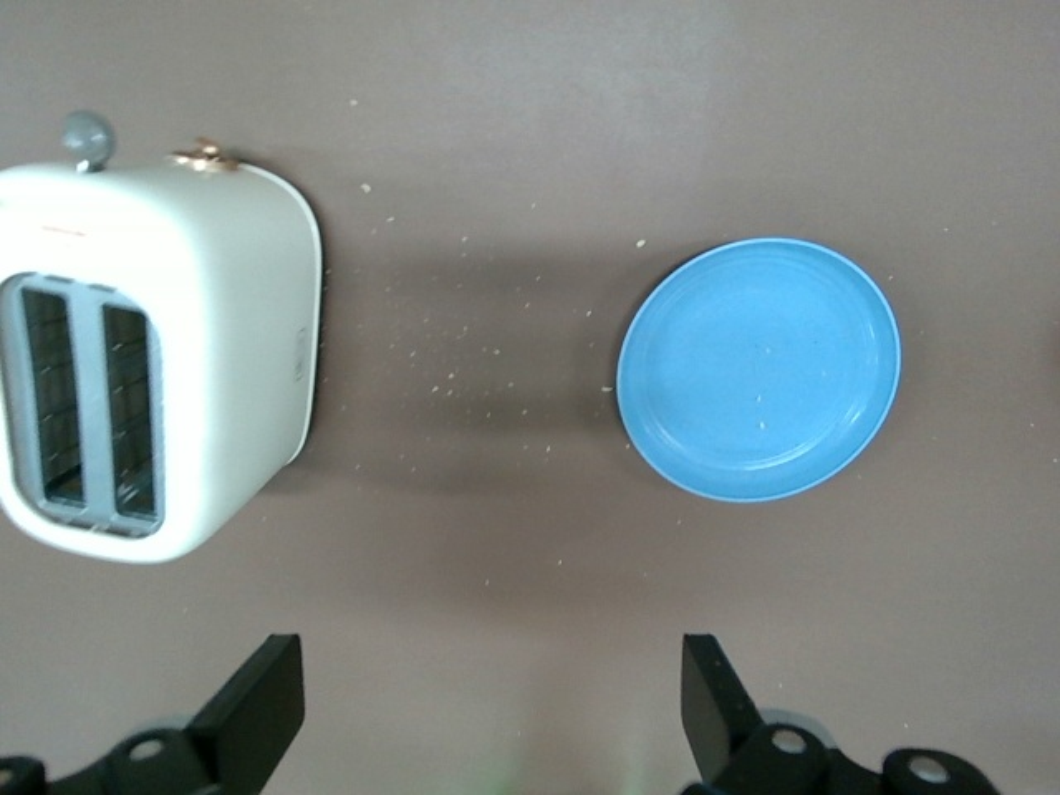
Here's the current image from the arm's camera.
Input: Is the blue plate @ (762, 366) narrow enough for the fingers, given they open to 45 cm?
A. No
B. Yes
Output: B.
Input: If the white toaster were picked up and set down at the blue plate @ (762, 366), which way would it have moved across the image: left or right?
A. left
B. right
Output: B.
